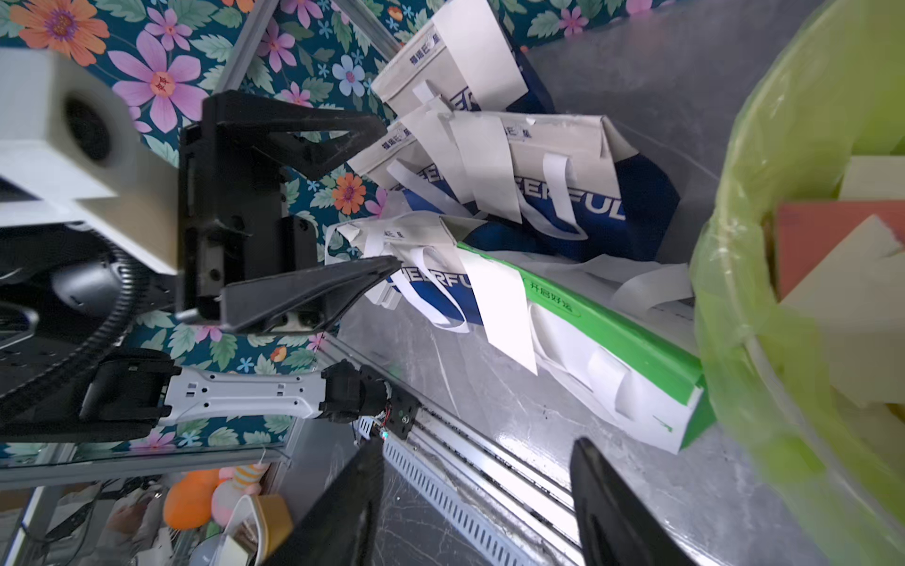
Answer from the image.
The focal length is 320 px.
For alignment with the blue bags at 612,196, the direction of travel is right.
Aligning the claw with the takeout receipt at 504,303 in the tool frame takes 31mm to the right and 59mm down.
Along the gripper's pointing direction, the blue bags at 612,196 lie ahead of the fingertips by 227mm.
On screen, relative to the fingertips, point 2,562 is lower.
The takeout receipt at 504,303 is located 191mm from the end effector's fingertips.
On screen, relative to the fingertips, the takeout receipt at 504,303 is higher.
